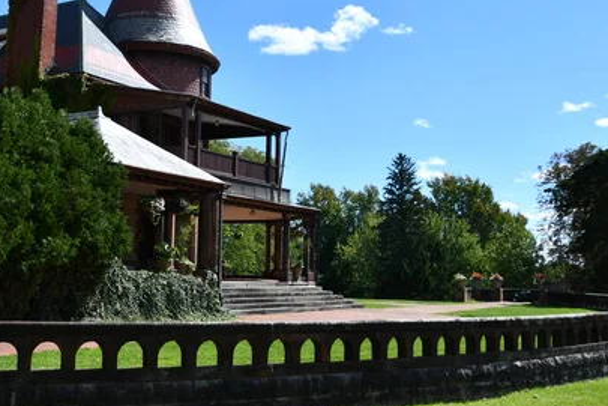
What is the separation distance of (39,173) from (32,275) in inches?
67.0

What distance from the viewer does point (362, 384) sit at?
852 centimetres

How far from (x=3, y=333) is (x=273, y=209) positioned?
2137cm

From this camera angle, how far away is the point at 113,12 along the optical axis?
29663mm

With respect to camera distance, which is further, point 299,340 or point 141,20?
point 141,20

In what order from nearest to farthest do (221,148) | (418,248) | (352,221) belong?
(418,248)
(221,148)
(352,221)

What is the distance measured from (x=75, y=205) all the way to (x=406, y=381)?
7223 millimetres

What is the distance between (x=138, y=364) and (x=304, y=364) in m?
2.78

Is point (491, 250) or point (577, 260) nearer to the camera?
point (577, 260)

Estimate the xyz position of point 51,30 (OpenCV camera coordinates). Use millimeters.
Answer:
(-7602, -5178, 23880)

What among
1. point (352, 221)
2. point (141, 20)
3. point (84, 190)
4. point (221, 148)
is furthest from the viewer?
point (352, 221)

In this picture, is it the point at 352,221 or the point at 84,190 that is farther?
the point at 352,221

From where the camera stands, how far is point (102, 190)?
14.9 metres

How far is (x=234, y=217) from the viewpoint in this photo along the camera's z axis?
1221 inches

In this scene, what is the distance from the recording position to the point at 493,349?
33.1ft

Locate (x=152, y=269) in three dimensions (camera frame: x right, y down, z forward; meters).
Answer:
(-3.37, 1.48, 17.95)

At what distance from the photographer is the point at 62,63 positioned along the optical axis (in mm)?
24542

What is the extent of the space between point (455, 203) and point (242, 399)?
7208 centimetres

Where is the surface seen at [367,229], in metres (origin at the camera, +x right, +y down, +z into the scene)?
(4.33, 1.80, 56.64)

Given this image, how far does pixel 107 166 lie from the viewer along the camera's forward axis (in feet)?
49.3

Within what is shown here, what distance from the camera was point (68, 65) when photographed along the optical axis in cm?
2422

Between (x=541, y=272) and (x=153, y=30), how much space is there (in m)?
38.5

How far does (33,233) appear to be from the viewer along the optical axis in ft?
42.7
